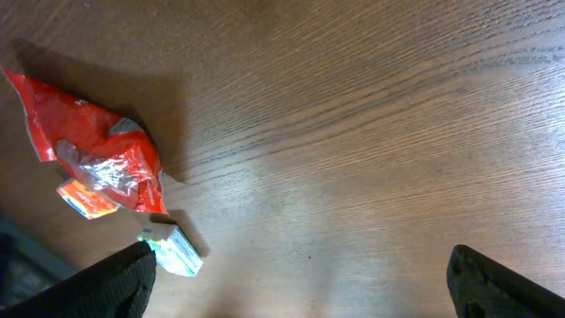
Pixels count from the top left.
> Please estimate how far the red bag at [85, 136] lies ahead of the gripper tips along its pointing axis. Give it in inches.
6.5 inches
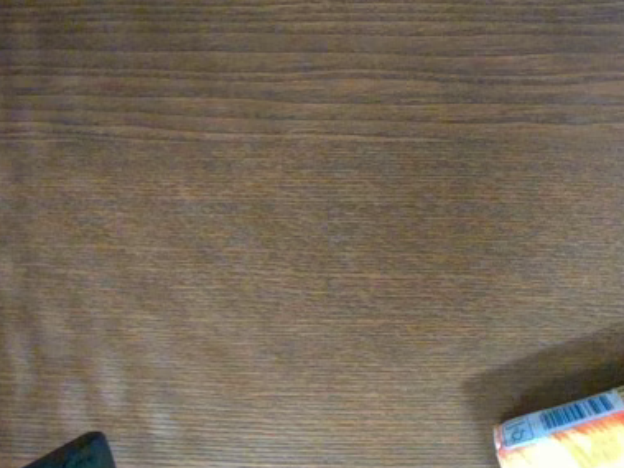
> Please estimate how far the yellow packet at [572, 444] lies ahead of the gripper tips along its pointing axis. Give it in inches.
2.8 inches
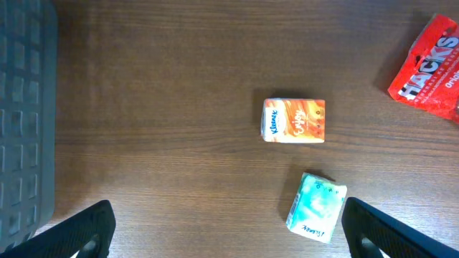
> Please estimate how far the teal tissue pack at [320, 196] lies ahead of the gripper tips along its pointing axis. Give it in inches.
5.9 inches
